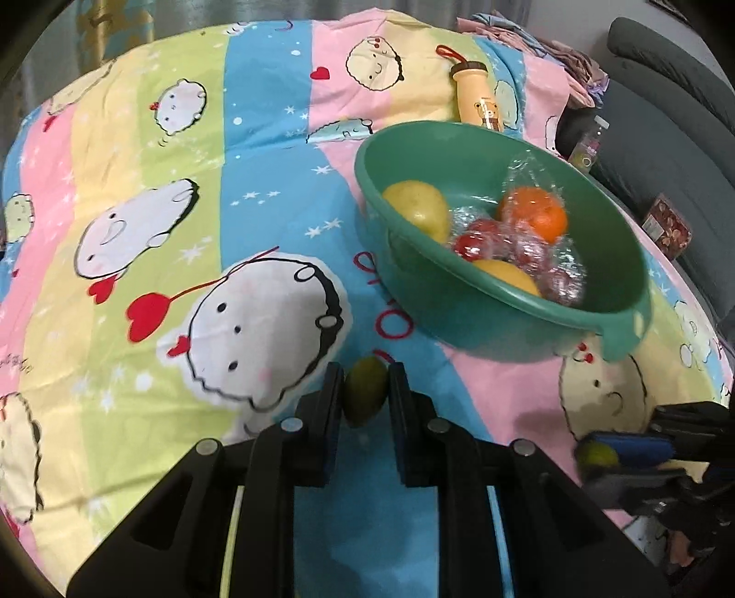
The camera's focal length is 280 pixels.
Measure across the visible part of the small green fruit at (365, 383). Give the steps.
True size ≈ 3.1 cm
Edge pixels: (361, 426), (369, 355)
Size in pixels = √((369 - 361)² + (426 - 355)²) = 71 px
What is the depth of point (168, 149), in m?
0.261
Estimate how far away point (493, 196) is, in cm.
23.7
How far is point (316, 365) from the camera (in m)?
0.146
